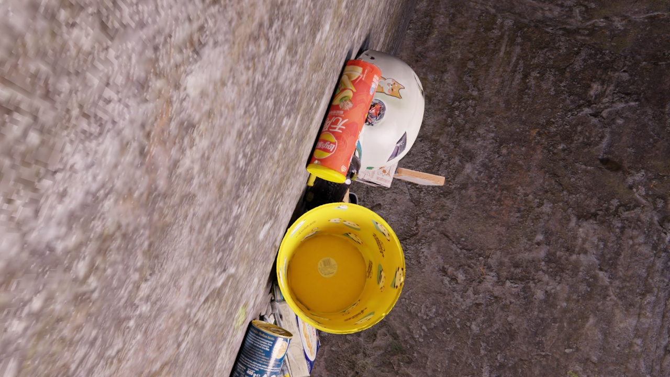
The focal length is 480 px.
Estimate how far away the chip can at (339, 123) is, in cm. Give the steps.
Opposite edges: (354, 59), (312, 185)
Actual size parallel to the image plane: about 23.5 cm
Apparent size = sqrt((354 - 312)^2 + (185 - 59)^2) = 133 px
Distance = focal length * actual size / apparent size = 480 * 23.5 / 133 = 84.8 cm
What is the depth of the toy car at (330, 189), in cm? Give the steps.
Opposite edges: (303, 200), (360, 167)
Actual size parallel to the image plane: about 12.8 cm
Apparent size = sqrt((360 - 303)^2 + (200 - 167)^2) = 66 px
Distance = focal length * actual size / apparent size = 480 * 12.8 / 66 = 93.1 cm
